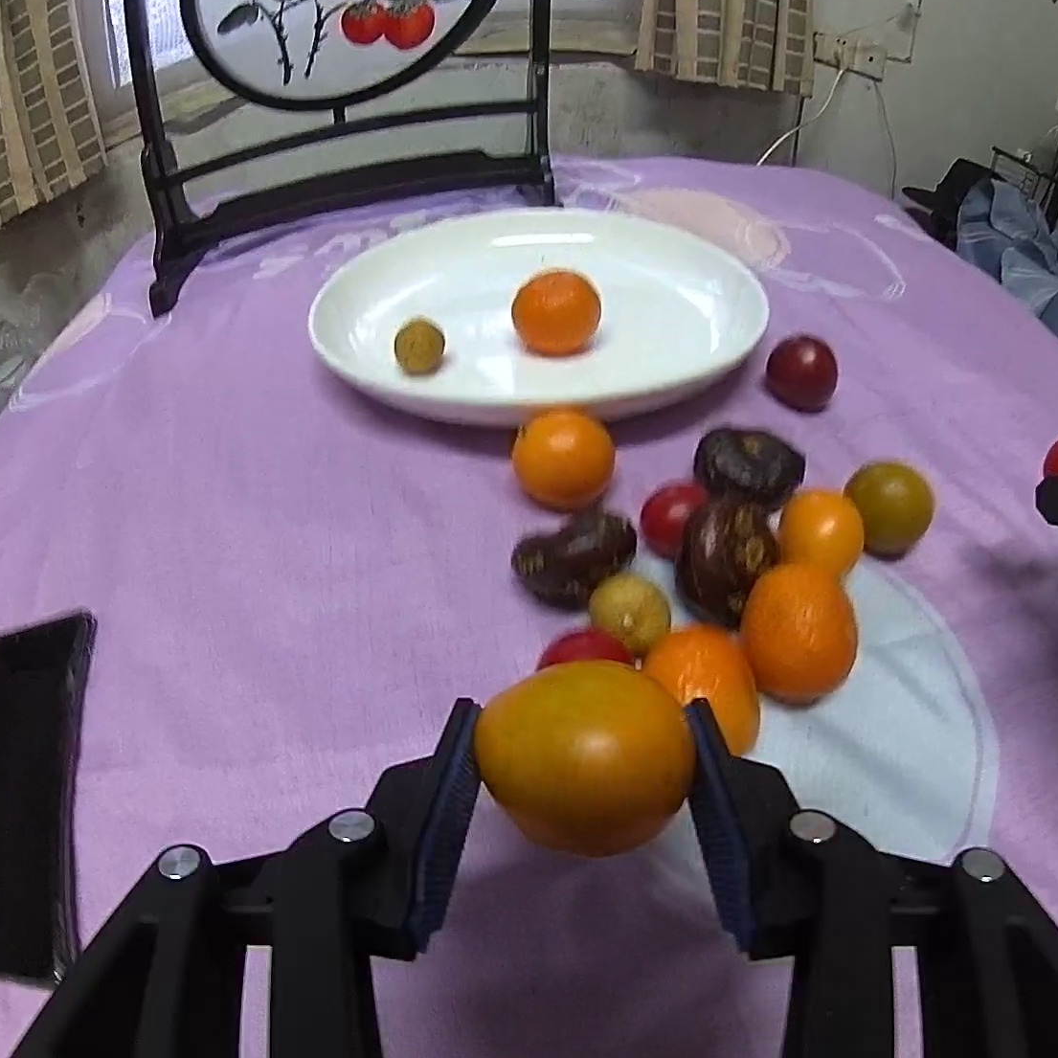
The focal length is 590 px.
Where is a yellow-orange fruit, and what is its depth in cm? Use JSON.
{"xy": [589, 755], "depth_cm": 9.2}
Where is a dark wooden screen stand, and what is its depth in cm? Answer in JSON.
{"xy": [340, 171], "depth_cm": 39.6}
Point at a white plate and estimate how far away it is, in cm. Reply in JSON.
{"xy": [665, 258], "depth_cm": 35.8}
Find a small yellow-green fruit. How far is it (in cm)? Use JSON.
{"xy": [418, 346], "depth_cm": 26.6}
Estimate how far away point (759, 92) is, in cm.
85.8
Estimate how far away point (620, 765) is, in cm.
9.2
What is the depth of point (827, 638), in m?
0.164
